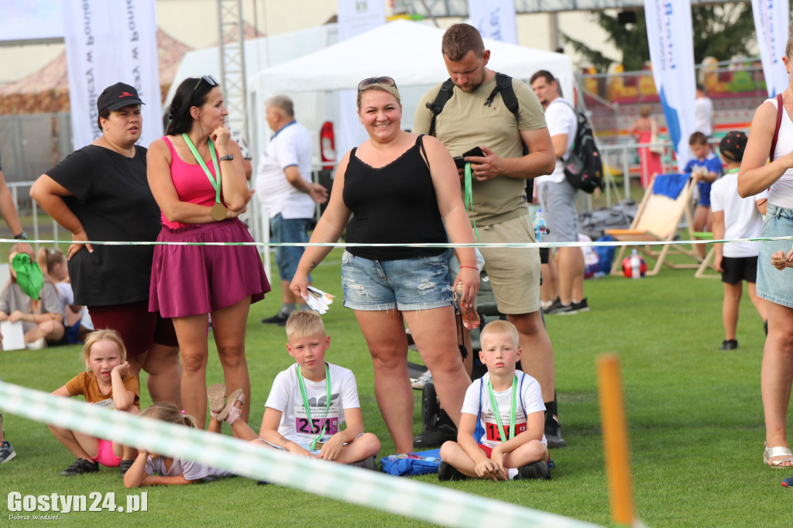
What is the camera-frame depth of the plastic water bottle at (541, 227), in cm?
1159.5
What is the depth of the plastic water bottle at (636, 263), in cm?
2301.2
